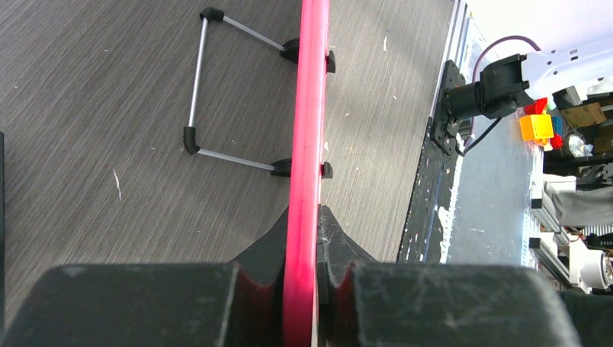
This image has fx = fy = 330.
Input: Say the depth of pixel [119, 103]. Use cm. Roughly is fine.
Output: 28
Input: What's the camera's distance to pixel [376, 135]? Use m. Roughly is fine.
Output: 0.49
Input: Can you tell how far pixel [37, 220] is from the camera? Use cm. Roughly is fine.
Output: 24
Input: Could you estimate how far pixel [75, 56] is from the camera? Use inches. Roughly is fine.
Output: 10
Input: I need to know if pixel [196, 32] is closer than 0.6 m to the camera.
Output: Yes
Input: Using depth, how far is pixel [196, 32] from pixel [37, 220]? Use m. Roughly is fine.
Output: 0.22
